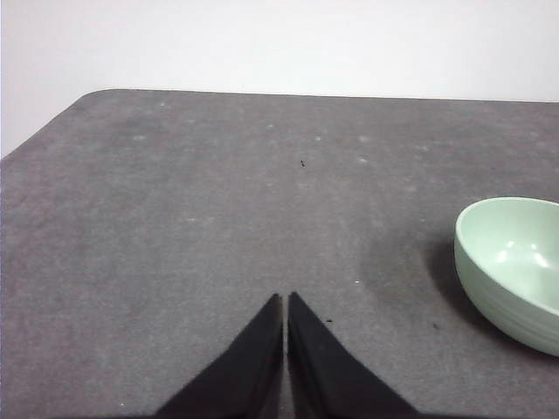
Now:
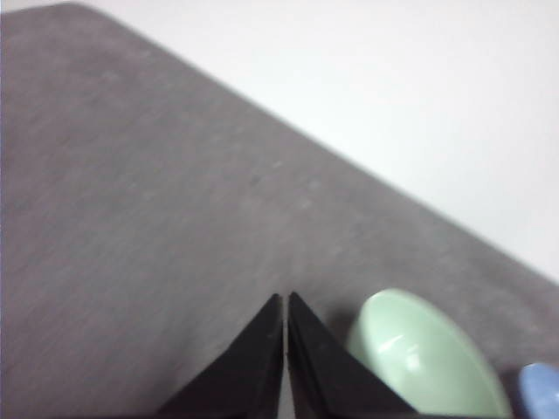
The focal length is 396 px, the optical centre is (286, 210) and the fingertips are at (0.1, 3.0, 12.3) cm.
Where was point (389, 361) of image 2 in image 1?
[513, 270]
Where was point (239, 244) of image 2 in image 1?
[310, 225]
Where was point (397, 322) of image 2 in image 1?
[504, 227]
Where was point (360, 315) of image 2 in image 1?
[454, 238]
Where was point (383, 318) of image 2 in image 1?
[485, 230]
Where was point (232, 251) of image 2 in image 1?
[305, 234]
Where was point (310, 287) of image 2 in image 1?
[398, 234]
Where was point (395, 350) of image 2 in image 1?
[515, 256]
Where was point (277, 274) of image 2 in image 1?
[359, 236]
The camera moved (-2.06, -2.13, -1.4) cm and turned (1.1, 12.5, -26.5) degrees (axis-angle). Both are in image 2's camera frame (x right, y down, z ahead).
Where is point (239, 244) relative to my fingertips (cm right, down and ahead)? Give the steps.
Same point in image 1: (310, 225)
Lens distortion: small
Corrected for the turn = (310, 225) rotated by (-1.1, -12.5, 26.5) degrees = (215, 222)
Disparity in x = 215 - 239 = -24 px
Pixels from centre = 215 - 286 = -71 px
Depth = (focal length * move right - pixels from centre * move ahead) / disparity = (396 * (-2.06) - (-71) * (-1.4)) / (-24) = (-815.76 - 99.4) / (-24) = -915.16 / (-24) = 38.1 cm
Right of the camera = (x - centre x) * depth / focal length = (239 - 286) * 38.1 / 396 = -4.5 cm
Down from the camera = (y - centre y) * depth / focal length = (244 - 210) * 38.1 / 396 = 3.3 cm
Offset = (right, down, depth) - fingertips = (-4.5, 3.3, 38.1) - (0.1, 3.0, 12.3) = (-4.6, 0.3, 25.8) cm
Is that point where the fingertips would close? no
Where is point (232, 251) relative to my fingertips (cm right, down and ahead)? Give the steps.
Same point in image 1: (305, 234)
Lens distortion: small
Corrected for the turn = (305, 234) rotated by (-1.1, -12.5, 26.5) degrees = (206, 228)
Disparity in x = 206 - 232 = -26 px
Pixels from centre = 206 - 286 = -80 px
Depth = (focal length * move right - pixels from centre * move ahead) / disparity = (396 * (-2.06) - (-80) * (-1.4)) / (-26) = (-815.76 - 112) / (-26) = -927.76 / (-26) = 35.7 cm
Right of the camera = (x - centre x) * depth / focal length = (232 - 286) * 35.7 / 396 = -4.9 cm
Down from the camera = (y - centre y) * depth / focal length = (251 - 210) * 35.7 / 396 = 3.7 cm
Offset = (right, down, depth) - fingertips = (-4.9, 3.7, 35.7) - (0.1, 3.0, 12.3) = (-5.0, 0.7, 23.4) cm
Is that point where the fingertips would close? no
